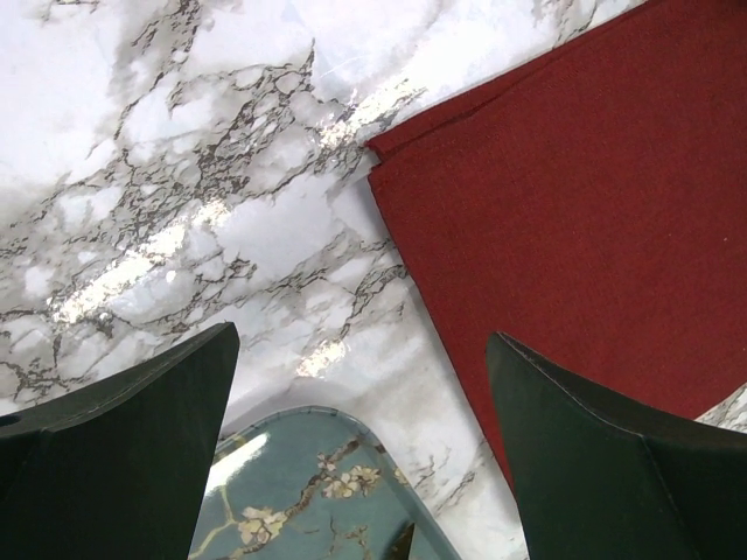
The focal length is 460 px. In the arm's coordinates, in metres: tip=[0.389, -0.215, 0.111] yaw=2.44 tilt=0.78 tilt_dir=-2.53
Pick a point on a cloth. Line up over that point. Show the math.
Cloth: at (564, 203)
Going straight down, the gripper lands at: (321, 300)
Offset right in the picture ≈ 0.137 m
Offset up in the picture ≈ 0.050 m
Picture right, in the arm's axes = (cos(yaw), sin(yaw)) = (cos(2.44), sin(2.44)) = (-0.764, 0.645)
Picture up, in the arm's axes = (-sin(yaw), cos(yaw)) = (-0.645, -0.764)
Move = offset right × picture right + offset up × picture up = 0.137 × (-0.764, 0.645) + 0.050 × (-0.645, -0.764) = (-0.137, 0.050) m
Target = tip + move = (0.389, -0.215) + (-0.137, 0.050) = (0.252, -0.165) m
Distance to move = √((-0.137)² + 0.050²) = 0.146 m
Lined up already (within 0.02 m)? 0.146 ≥ 0.02, so no
